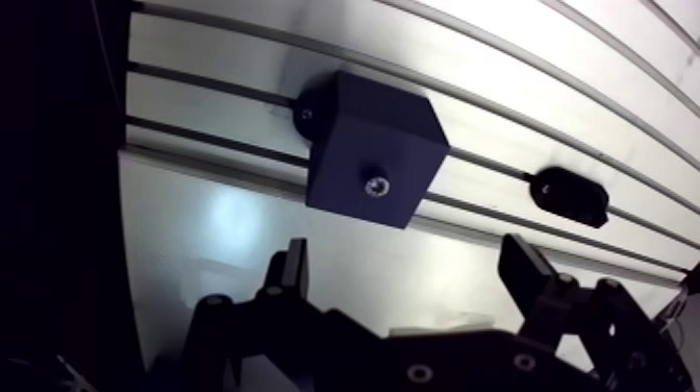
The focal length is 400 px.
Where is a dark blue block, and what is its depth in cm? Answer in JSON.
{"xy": [370, 146], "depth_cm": 24.3}
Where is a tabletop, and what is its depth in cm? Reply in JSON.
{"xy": [241, 224], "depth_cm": 36.2}
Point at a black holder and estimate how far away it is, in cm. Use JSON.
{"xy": [568, 195], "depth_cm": 33.3}
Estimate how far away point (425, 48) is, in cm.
26.9
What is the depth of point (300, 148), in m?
0.324
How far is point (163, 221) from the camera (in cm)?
36.0
